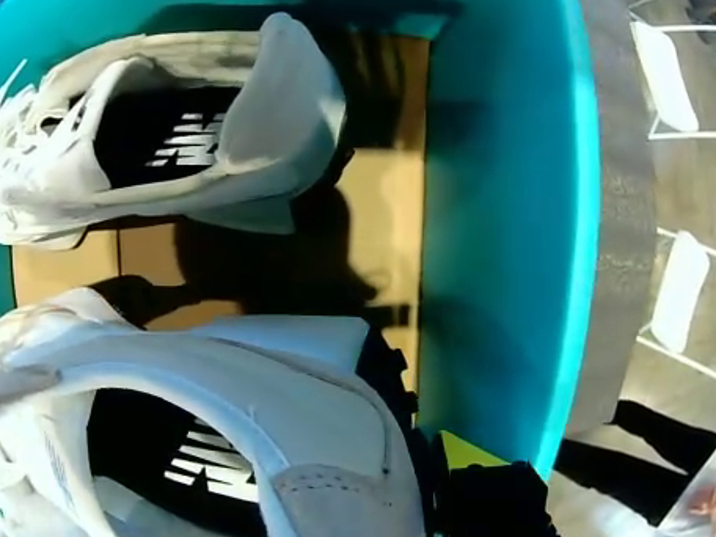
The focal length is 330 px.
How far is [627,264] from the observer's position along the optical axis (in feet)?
0.783

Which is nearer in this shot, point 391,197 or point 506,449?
point 506,449

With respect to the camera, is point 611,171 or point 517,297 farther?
point 611,171

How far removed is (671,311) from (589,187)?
3.607 feet

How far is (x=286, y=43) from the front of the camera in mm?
77

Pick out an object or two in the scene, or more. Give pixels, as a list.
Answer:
- held sneaker (195,438)

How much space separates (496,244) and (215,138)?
0.448ft

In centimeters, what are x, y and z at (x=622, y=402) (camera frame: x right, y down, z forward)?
(103.9, 51.7, 92.8)

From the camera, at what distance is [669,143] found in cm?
107.1

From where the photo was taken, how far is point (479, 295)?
5.30 inches

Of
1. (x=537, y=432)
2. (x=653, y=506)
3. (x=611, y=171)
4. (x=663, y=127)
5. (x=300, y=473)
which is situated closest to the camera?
(x=300, y=473)

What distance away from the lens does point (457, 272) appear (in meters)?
0.157

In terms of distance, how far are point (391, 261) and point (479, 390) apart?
0.325 ft

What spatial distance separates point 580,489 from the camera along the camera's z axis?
1321mm

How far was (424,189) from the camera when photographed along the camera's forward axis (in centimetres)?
20.3

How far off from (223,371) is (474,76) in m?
0.156

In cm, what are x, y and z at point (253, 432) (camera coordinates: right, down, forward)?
(-2.3, 3.4, 6.2)

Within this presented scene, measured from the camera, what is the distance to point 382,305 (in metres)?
0.209
